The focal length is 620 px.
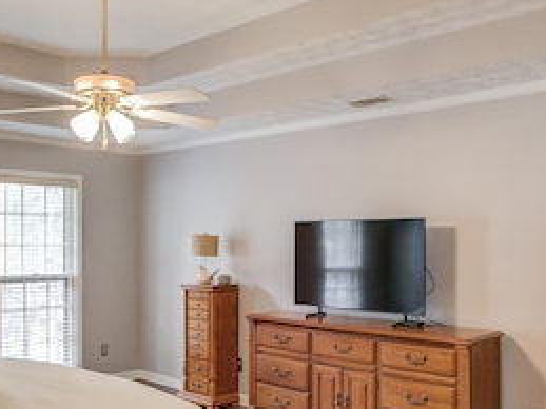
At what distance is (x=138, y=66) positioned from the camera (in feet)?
15.1

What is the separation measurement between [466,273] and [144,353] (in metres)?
3.54

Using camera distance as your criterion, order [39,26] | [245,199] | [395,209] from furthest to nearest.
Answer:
[245,199] > [395,209] > [39,26]

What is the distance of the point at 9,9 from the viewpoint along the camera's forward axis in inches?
142

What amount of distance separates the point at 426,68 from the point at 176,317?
11.5 ft

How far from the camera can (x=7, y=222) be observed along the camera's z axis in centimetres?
543

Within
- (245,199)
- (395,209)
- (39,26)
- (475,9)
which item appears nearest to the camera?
(475,9)

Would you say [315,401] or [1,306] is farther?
[1,306]

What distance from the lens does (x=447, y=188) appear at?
4401mm

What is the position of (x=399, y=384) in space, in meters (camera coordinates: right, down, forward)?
(0.80, 1.16, 4.00)

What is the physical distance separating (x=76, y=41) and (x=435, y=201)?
8.79 feet

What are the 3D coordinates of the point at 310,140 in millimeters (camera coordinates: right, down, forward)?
(294, -512, 5176)

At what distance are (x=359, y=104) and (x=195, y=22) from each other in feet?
4.34

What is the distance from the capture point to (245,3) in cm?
362

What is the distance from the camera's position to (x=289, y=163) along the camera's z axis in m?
5.31

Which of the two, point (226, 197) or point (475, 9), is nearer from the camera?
point (475, 9)

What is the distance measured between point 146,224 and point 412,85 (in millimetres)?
3365

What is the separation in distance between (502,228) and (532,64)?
1.06 m

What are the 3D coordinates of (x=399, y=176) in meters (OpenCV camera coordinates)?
(0.90, -0.19, 4.64)

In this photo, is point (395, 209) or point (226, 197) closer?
point (395, 209)

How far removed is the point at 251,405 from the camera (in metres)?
4.85

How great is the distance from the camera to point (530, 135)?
4061 mm

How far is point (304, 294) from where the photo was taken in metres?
4.89
